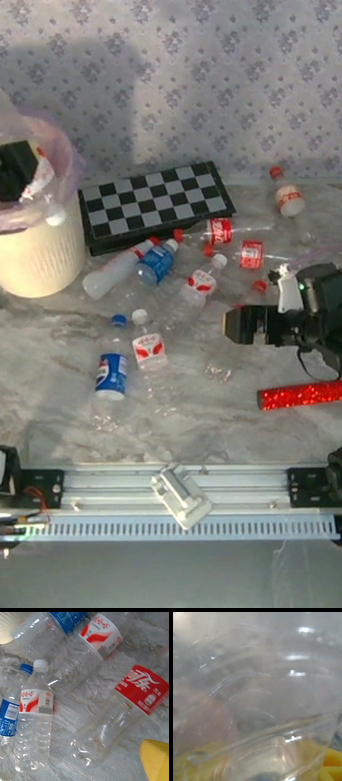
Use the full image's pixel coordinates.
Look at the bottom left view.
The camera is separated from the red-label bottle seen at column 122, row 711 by 24.6cm.
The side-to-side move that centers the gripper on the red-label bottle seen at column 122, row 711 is 9.4cm right.
